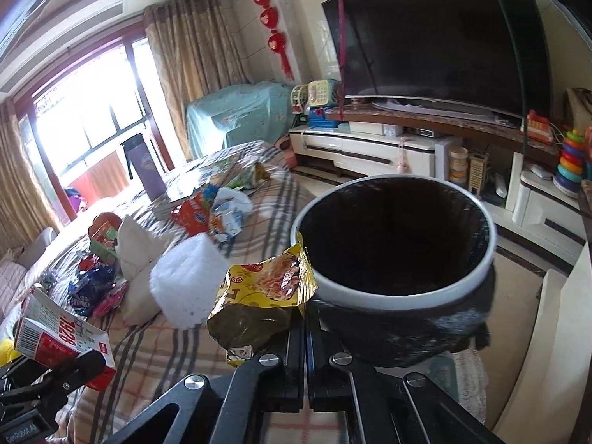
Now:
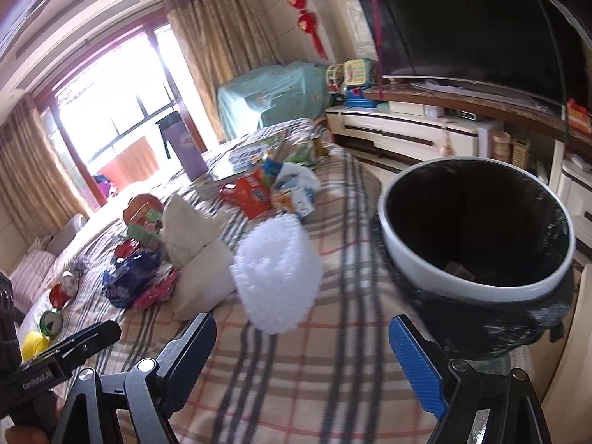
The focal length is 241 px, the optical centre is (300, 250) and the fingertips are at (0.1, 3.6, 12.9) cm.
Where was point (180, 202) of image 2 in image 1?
[132, 223]
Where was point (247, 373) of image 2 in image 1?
[175, 368]
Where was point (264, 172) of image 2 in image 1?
[204, 196]
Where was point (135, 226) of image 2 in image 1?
[95, 243]
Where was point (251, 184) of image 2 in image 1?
[193, 207]
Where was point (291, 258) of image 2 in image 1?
[190, 269]
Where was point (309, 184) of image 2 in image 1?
[240, 207]
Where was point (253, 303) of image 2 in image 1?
[165, 307]
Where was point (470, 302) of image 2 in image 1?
[367, 311]
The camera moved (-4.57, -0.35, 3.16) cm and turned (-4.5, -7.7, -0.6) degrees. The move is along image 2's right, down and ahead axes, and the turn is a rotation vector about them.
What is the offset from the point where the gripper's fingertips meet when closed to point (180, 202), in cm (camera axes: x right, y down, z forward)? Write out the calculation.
Match in image 1: (132, 223)
Lens distortion: too large to triangulate
Estimated depth ≈ 23.9 cm
Right of the camera ≈ -13.3 cm
Down from the camera ≈ -5.3 cm
From the fingertips = (right, down, depth) - fingertips = (-13.3, -5.3, 23.9) - (0.1, 3.6, 12.9) = (-13.4, -8.9, 11.0) cm
Between the fingers? no
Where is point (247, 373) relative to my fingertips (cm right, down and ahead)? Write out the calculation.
Match in image 1: (175, 368)
Lens distortion: too large to triangulate
Estimated depth ≈ 16.0 cm
Right of the camera ≈ -4.0 cm
Down from the camera ≈ 9.2 cm
From the fingertips = (right, down, depth) - fingertips = (-4.0, 9.2, 16.0) - (0.1, 3.6, 12.9) = (-4.1, 5.6, 3.1) cm
Between the fingers? no
